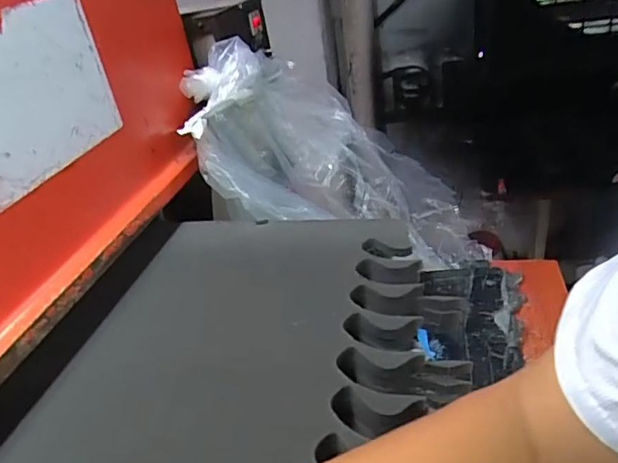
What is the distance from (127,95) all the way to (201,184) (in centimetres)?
24.5

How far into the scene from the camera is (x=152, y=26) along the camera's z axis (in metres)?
0.777

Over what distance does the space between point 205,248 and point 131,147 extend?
0.575ft

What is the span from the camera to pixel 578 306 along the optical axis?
32.2cm

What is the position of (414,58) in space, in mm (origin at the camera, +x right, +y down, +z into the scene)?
(379, -622, 1840)

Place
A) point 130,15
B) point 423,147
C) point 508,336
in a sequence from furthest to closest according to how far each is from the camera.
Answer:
1. point 423,147
2. point 130,15
3. point 508,336

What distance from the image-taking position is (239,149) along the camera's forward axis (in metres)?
0.814

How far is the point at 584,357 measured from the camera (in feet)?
0.950

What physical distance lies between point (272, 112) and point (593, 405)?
0.686 metres

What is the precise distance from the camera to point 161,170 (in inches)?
29.95

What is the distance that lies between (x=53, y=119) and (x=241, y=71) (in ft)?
1.018

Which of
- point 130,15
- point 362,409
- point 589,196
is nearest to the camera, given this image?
point 362,409

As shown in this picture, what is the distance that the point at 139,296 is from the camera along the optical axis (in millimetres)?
640

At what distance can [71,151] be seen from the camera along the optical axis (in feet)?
1.935

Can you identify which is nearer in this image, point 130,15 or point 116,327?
point 116,327

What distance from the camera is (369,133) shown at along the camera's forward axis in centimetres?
94.7

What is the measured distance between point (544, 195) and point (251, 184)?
98.2cm

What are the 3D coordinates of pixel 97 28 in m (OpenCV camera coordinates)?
(-0.308, -0.295, 0.743)

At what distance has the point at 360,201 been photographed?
93.4 cm

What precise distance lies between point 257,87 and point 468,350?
20.26 inches

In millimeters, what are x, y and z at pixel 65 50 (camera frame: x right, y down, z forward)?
(-270, -201, 568)

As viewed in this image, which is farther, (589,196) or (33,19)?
(589,196)

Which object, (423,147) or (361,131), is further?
(423,147)
